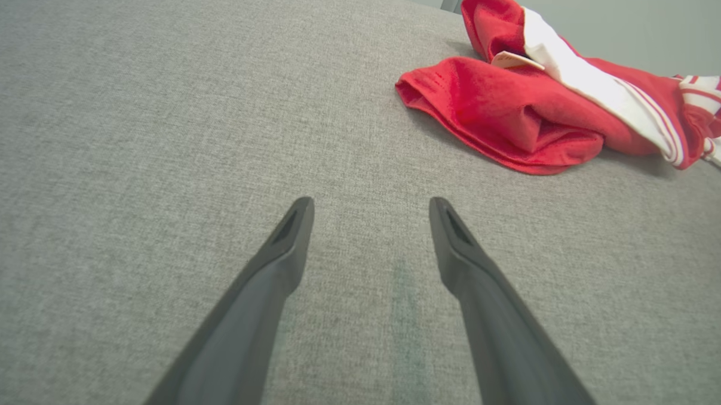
Check if the spot at pixel 160,322 is closer to camera than the spot at pixel 317,73.
1) No 2) Yes
2)
Check if the spot at pixel 611,355 is closer to camera than the spot at pixel 157,4.
1) Yes 2) No
1)
Check if the spot at pixel 417,170 is closer to camera than the spot at pixel 656,68.
1) No 2) Yes
2)
